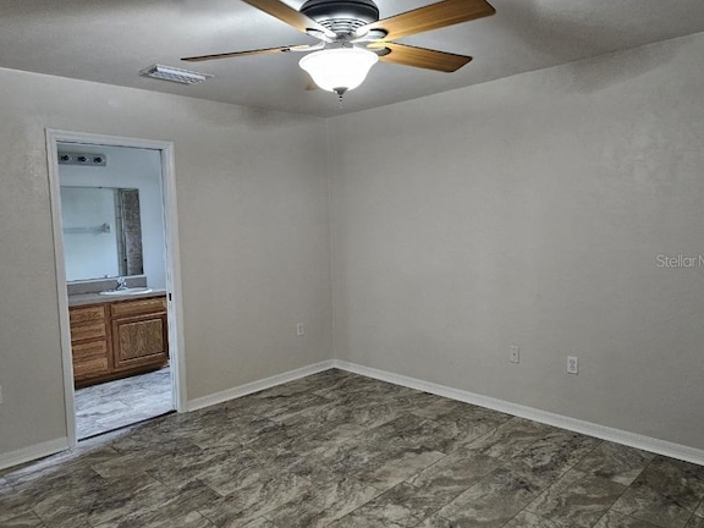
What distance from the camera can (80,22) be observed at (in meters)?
2.42

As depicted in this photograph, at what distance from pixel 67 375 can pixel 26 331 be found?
0.41 meters

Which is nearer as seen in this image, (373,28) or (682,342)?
(373,28)

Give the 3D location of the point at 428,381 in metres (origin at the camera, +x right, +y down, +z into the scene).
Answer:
(0.65, 1.00, 4.47)

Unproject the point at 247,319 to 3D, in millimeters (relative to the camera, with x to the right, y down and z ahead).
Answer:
(-898, 478, 4484)

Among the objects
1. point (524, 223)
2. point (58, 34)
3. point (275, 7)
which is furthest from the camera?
point (524, 223)

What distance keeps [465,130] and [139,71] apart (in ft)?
7.68

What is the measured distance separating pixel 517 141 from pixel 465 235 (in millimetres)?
796

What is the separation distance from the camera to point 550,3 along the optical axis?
2.42 m

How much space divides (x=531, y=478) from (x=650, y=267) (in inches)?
57.1

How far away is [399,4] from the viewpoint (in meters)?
2.36

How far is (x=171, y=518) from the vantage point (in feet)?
8.63

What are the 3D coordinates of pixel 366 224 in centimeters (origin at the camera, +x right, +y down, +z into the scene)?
(13, -36, 482)

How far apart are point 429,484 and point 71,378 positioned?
96.0 inches

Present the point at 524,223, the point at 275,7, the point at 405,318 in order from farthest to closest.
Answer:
the point at 405,318 > the point at 524,223 > the point at 275,7

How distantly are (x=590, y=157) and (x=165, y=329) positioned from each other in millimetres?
4139

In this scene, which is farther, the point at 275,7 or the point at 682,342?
the point at 682,342

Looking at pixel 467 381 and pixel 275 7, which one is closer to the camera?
pixel 275 7

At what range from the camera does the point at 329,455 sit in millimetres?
3316

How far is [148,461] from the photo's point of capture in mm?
3269

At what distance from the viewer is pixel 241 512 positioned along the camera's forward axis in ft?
8.79

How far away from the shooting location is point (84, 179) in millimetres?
5298

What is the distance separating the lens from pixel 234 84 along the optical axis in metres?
3.64
